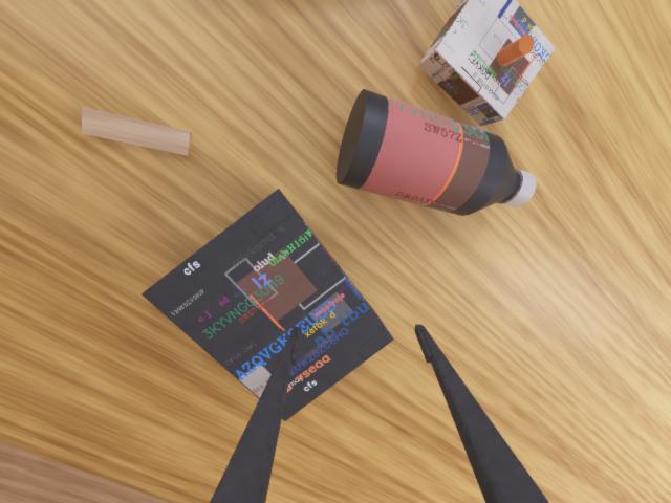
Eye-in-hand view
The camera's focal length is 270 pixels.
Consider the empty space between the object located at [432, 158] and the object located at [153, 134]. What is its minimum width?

11.4 cm

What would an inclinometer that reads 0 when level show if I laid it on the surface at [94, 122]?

0 degrees

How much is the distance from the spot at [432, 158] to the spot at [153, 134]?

20.0 cm

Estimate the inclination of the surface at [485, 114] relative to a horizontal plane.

90 degrees

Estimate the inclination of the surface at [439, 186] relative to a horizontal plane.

33 degrees

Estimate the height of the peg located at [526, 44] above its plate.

2.0 cm

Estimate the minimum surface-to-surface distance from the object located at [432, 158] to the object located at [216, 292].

3.9 cm

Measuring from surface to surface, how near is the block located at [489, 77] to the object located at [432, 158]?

2.1 cm

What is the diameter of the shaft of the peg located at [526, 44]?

1.2 cm

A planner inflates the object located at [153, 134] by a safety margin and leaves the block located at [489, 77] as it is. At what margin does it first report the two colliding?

18.9 cm

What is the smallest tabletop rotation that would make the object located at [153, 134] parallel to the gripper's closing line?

13 degrees

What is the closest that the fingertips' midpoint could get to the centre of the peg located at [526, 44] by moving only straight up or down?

22.3 cm

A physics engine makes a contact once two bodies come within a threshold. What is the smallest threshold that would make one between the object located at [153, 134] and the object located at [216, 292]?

5.9 cm

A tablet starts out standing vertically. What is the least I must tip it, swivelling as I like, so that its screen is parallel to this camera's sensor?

72 degrees

